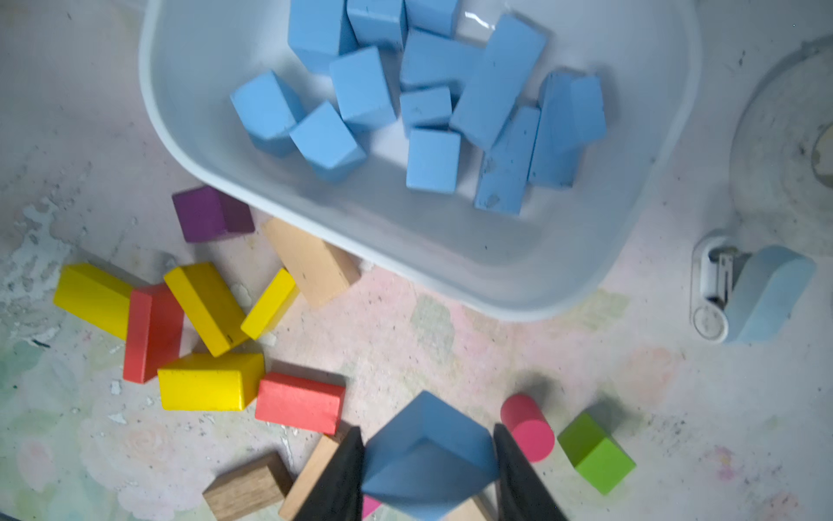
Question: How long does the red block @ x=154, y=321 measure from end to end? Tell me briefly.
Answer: Lengthwise, the red block @ x=154, y=321 comes in at around 6 centimeters.

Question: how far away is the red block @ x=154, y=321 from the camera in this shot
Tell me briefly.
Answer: The depth of the red block @ x=154, y=321 is 19 centimeters.

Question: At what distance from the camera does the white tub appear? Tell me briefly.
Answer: Measured from the camera, the white tub is 21 centimeters away.

